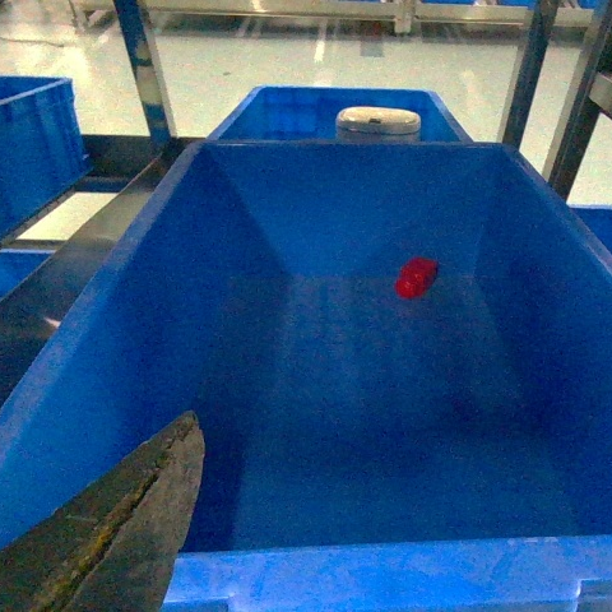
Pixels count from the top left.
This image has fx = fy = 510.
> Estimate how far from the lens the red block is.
Around 61.7 centimeters.
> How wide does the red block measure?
Best guess: 4.3 centimeters.
